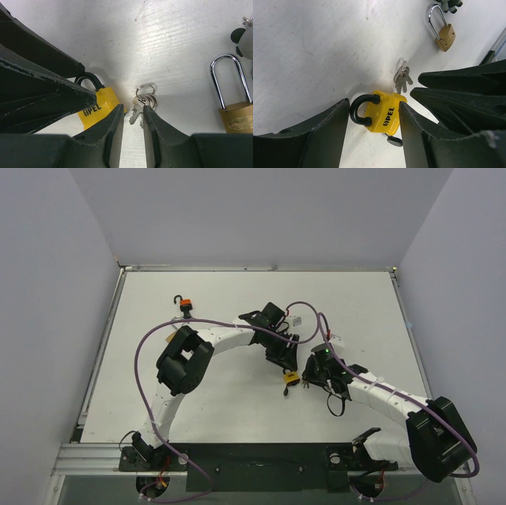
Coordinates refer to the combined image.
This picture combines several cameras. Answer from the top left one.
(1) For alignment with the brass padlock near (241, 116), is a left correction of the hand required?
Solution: nope
